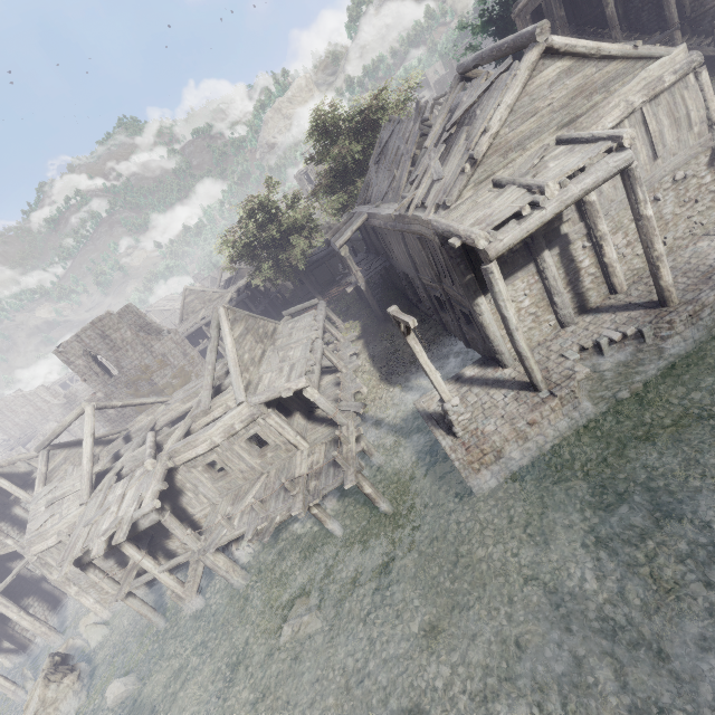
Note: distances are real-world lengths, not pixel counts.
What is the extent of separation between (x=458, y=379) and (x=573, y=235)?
631cm

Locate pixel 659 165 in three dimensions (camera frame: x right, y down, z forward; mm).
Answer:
(9992, -6335, 11820)

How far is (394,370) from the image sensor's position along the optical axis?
62.0ft

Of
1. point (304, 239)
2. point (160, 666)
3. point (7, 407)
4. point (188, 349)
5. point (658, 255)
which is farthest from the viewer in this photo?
point (7, 407)

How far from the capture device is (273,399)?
45.0 feet

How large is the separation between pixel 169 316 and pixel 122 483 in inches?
2258

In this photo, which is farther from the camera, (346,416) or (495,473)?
(346,416)

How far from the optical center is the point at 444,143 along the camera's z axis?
12.4 meters

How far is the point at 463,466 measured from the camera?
35.8 feet

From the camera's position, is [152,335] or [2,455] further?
[2,455]

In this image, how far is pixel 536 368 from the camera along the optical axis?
10.9 metres

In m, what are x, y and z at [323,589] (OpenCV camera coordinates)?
(-1.16, 7.87, 12.14)

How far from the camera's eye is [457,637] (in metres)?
8.77

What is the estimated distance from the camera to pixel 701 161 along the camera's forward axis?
474 inches

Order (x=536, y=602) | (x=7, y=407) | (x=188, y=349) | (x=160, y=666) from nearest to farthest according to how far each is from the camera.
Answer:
(x=536, y=602), (x=160, y=666), (x=188, y=349), (x=7, y=407)

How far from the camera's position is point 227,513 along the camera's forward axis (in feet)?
47.6

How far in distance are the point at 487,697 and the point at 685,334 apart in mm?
10977

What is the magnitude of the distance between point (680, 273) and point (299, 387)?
13648 mm

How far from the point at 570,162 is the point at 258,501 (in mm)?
14446

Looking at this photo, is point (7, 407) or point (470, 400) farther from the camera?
point (7, 407)

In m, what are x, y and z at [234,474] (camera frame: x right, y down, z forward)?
(-5.22, 4.93, 15.11)

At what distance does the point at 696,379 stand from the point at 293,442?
519 inches

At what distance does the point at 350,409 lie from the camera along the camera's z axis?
15.2 meters
